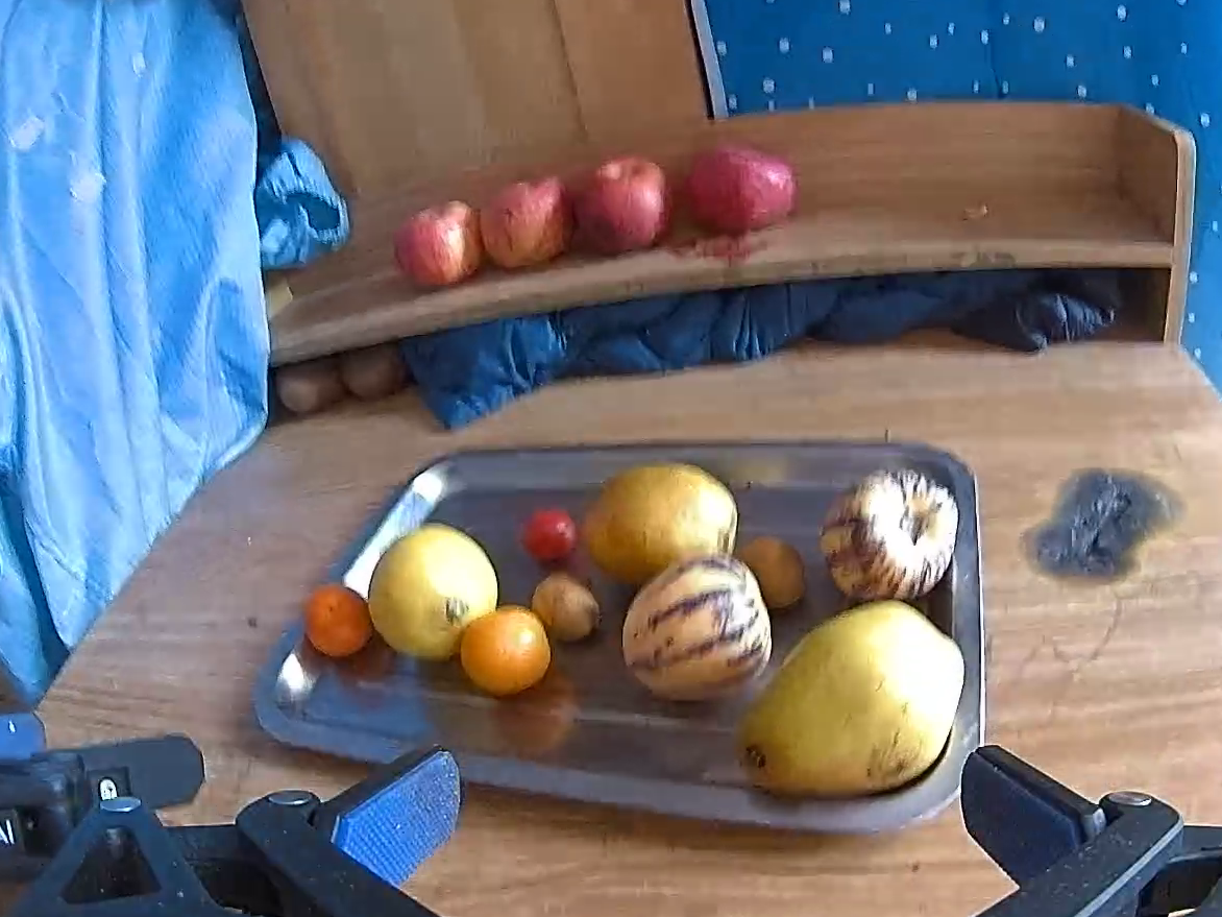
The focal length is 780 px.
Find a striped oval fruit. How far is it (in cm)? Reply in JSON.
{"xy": [698, 629], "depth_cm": 25.8}
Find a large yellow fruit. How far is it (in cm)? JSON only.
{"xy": [437, 582], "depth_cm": 29.8}
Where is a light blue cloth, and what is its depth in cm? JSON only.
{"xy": [66, 314], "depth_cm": 37.0}
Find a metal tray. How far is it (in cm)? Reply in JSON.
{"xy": [587, 738], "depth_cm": 28.5}
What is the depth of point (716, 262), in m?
0.448
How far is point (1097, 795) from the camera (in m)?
0.226
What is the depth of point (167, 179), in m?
0.440
